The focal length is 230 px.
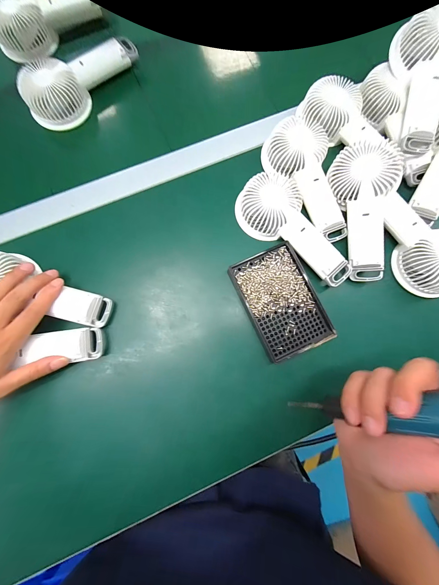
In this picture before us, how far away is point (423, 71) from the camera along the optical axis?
0.968 feet

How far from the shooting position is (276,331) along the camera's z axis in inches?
11.63

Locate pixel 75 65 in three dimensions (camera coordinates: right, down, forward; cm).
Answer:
(-20.7, -32.8, 33.0)

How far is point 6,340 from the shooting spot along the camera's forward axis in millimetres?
237

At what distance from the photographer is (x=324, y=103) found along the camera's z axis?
0.32 meters

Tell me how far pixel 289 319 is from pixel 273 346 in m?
0.04

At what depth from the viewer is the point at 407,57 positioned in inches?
11.91

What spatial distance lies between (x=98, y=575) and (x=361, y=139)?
2.014ft

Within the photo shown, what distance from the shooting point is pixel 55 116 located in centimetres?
33.6

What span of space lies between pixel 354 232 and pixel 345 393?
21.0 cm

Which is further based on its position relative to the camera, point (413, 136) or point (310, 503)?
point (310, 503)

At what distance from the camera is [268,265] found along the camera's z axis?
12.03 inches

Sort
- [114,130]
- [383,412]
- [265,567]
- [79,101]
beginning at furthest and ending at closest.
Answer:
[114,130]
[79,101]
[265,567]
[383,412]

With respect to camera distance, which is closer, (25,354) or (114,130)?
(25,354)

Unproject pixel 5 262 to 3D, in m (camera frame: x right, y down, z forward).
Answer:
(-0.255, -0.036, 0.273)

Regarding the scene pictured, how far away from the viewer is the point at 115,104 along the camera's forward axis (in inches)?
14.69

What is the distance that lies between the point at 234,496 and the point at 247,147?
502 millimetres

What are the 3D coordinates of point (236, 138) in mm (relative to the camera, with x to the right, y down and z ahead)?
(25, -234, 348)

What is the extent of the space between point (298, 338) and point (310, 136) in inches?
10.53

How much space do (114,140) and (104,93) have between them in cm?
6.5

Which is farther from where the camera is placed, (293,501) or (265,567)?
(293,501)

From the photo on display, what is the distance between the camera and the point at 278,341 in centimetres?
29.4

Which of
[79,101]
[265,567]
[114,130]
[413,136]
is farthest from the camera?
[114,130]
